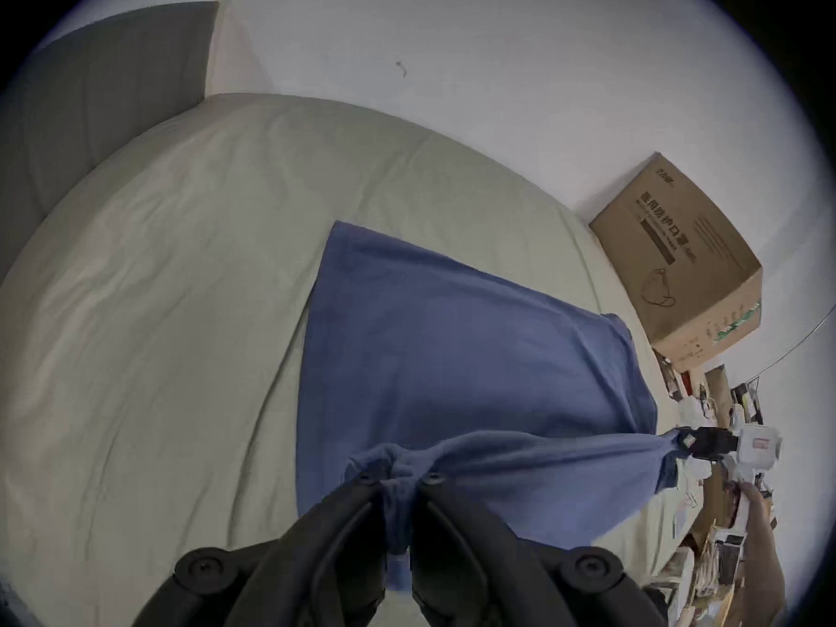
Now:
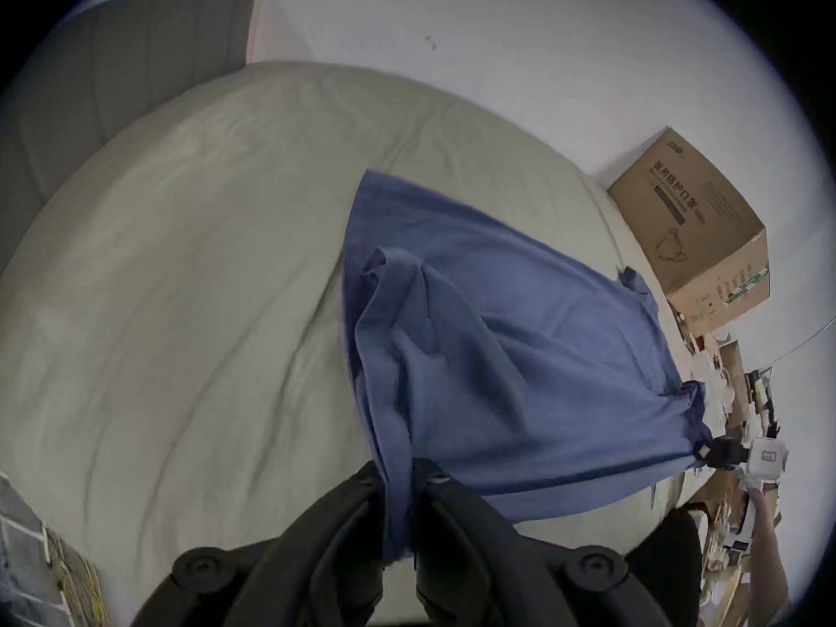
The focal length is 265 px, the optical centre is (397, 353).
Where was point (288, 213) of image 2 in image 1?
[165, 395]
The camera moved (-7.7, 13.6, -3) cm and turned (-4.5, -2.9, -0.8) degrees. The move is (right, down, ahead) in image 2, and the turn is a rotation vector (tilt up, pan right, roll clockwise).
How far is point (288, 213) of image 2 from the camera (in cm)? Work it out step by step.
Match in image 1: (165, 395)
Lens distortion: too large to triangulate
Depth ≈ 19.0 cm
